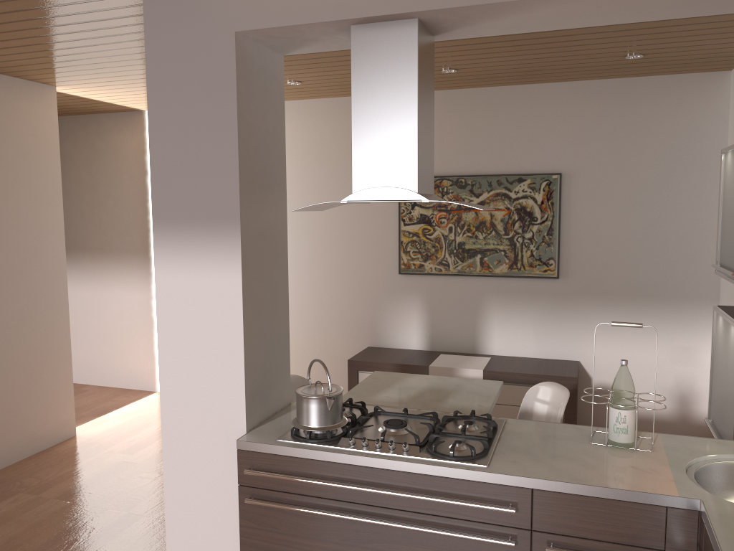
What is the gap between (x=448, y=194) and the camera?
5081mm

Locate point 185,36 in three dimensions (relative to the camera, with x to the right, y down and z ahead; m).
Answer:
(-0.69, -0.91, 2.41)

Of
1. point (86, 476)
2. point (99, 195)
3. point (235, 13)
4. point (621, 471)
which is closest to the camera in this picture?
point (621, 471)

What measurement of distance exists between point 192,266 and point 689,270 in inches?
144

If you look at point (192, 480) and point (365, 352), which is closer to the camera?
point (192, 480)

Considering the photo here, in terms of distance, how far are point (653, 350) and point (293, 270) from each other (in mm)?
2979

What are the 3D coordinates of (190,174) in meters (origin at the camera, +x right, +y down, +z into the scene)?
(-0.68, -0.39, 2.46)

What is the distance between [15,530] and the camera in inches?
140

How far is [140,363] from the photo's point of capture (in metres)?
6.27

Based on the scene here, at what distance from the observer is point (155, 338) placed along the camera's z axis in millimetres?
6184

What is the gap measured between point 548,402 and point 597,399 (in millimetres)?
1751

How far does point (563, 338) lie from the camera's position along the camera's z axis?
16.1ft

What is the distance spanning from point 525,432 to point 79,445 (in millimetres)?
3721

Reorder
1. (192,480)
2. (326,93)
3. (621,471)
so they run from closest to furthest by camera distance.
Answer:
(621,471) < (192,480) < (326,93)

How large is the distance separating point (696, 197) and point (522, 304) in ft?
4.75

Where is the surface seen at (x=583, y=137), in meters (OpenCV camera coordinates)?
(1.61, -1.03, 4.72)

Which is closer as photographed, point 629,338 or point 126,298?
point 629,338

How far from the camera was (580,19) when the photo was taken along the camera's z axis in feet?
7.26

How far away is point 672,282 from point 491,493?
3.17m

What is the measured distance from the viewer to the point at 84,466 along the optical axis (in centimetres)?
444

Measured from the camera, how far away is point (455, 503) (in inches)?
83.8

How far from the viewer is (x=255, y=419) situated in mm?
2567

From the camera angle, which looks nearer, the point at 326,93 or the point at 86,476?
the point at 86,476
